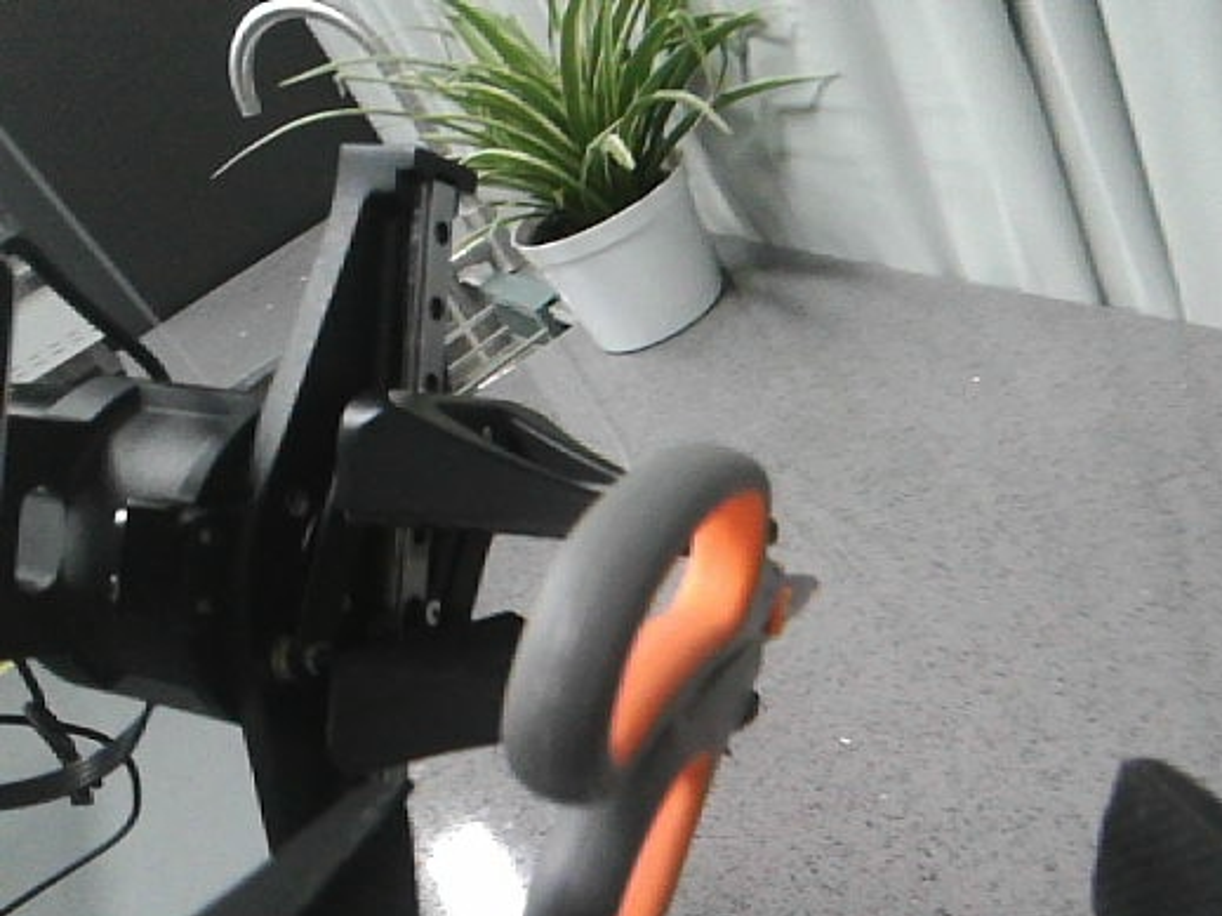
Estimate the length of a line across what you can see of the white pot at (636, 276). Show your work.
True size ≈ 14.8 cm
Edge pixels: (561, 295), (706, 240)
Size in the image = √((706 - 561)² + (295 - 240)²) = 155 px
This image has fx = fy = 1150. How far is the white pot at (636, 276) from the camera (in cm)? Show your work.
Distance = focal length · true size / size in the image = 1150 · 14.8 / 155 = 109.8 cm
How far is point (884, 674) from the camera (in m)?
0.613
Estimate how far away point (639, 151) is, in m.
1.056
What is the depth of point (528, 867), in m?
0.614
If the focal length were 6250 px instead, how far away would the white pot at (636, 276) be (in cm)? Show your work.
Distance = focal length · true size / size in the image = 6250 · 14.8 / 155 = 596.8 cm
